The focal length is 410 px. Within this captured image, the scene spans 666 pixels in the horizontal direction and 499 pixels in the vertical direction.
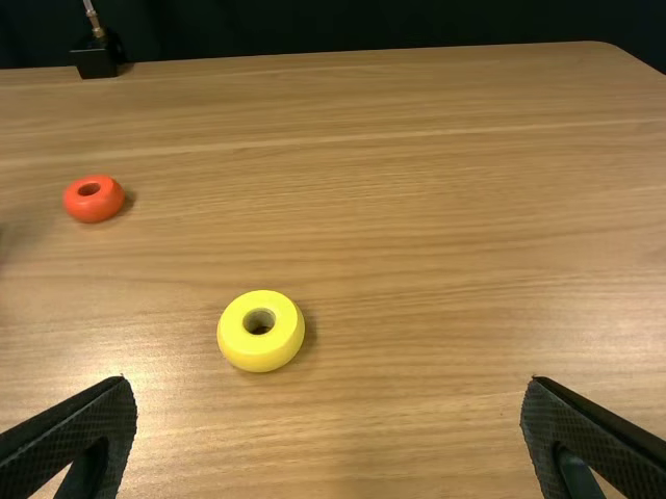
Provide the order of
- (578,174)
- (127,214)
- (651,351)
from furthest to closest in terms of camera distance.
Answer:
1. (578,174)
2. (127,214)
3. (651,351)

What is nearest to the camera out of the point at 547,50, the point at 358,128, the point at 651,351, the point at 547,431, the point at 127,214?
the point at 547,431

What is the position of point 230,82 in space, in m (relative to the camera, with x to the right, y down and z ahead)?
(-0.118, -0.208, 0.496)

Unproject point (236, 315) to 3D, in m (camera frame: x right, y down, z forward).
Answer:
(-0.050, 0.036, 0.226)

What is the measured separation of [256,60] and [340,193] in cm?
31.3

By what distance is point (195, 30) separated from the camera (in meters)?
0.60

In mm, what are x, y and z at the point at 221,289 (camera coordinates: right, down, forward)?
(-70, 25, 267)

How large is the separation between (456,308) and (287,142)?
0.23 metres

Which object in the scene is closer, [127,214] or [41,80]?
[127,214]

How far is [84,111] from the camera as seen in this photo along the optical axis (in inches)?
17.72

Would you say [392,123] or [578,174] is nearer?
[578,174]

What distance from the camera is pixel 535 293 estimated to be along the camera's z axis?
10.29 inches

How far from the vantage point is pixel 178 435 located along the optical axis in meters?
0.20

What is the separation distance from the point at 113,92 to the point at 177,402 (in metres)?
0.42

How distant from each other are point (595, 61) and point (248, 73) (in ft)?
1.50

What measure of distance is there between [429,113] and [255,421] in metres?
0.36

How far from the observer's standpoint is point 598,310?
0.25m

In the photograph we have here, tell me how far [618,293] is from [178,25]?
0.65 m

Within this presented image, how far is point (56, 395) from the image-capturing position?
8.54 inches

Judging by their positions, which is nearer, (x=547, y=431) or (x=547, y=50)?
(x=547, y=431)

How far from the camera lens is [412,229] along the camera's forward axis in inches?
12.05

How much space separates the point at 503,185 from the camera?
34.3cm

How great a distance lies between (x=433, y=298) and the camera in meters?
0.26
